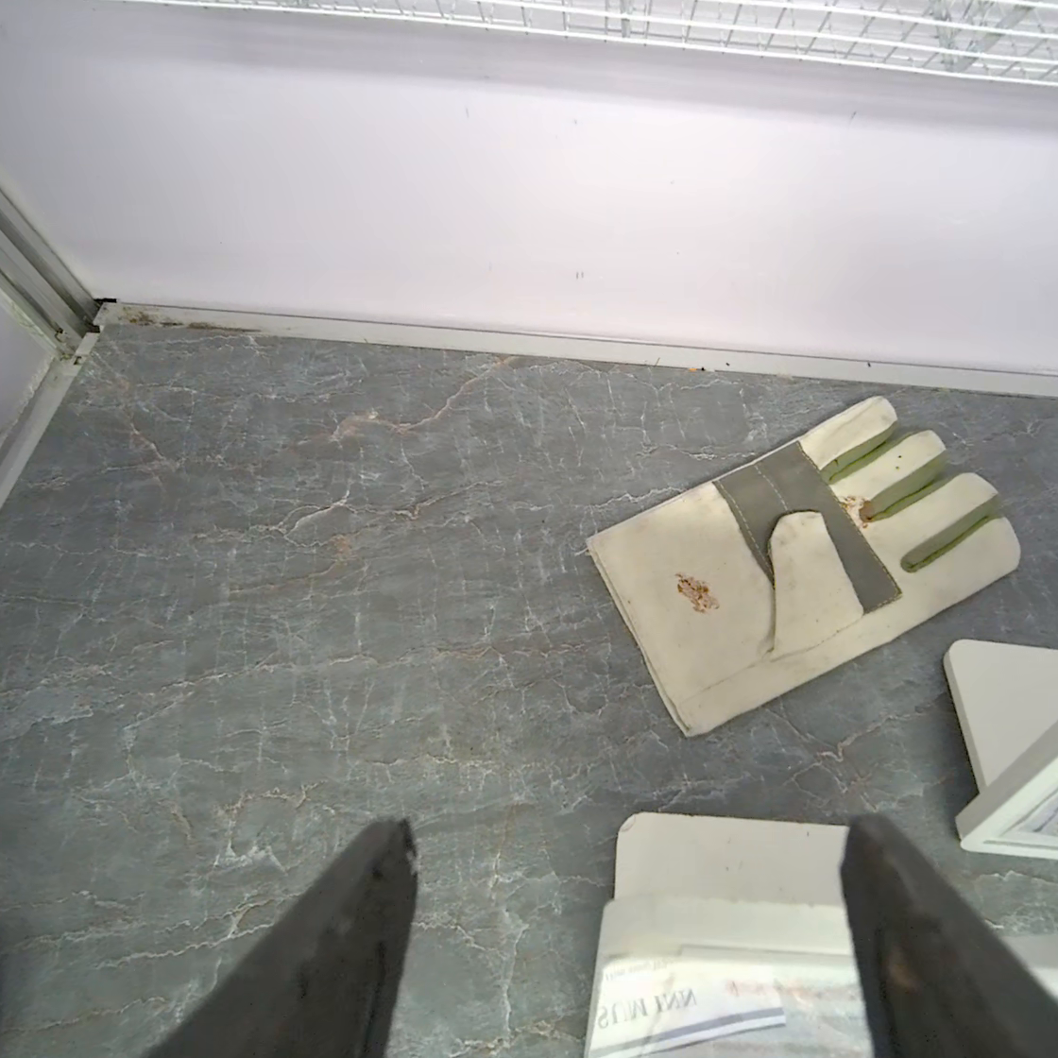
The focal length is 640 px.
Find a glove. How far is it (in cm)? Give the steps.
Location: (779, 569)
Endpoints: (760, 458), (858, 654)
Apparent size = √((858 − 760)² + (654 − 458)²) = 219 px
True size ≈ 13.4 cm
Depth = focal length × true size / apparent size = 640 × 13.4 / 219 = 39.2 cm
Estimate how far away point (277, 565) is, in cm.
39.5
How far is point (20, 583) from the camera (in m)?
0.382
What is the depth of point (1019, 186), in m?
0.396
